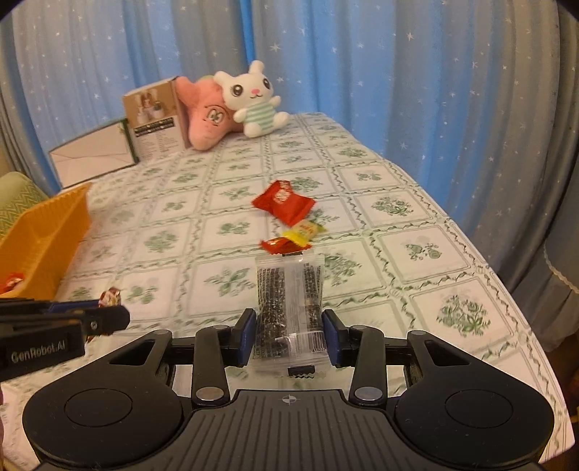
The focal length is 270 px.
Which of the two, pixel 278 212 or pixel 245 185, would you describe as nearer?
pixel 278 212

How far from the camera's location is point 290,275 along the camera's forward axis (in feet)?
0.444

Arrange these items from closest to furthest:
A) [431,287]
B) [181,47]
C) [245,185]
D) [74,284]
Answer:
[431,287], [74,284], [245,185], [181,47]

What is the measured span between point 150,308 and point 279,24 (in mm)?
720

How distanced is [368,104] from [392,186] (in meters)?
0.505

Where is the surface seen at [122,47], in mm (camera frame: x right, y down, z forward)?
(-555, -687, 591)

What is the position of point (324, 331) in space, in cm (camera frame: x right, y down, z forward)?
(1.8, 3.8, 12.2)

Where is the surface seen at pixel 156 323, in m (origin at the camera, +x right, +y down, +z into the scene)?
(-0.116, 0.065, 0.216)

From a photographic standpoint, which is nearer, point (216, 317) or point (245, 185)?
point (216, 317)

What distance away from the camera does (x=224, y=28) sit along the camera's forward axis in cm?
52.6

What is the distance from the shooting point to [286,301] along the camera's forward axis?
131 millimetres

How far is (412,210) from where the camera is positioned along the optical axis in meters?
0.302

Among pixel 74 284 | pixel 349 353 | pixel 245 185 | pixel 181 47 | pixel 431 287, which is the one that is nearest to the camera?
pixel 349 353

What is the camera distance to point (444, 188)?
2.845 feet

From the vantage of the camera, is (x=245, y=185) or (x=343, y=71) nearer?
(x=245, y=185)

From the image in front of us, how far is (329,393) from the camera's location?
57 millimetres

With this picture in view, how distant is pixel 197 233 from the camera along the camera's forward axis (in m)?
0.312

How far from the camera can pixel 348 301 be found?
217 millimetres

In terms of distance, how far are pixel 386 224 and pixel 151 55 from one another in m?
0.891

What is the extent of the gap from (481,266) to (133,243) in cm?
40.5

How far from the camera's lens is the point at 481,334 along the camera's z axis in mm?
168

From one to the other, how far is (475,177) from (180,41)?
3.633 ft

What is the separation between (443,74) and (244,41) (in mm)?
583
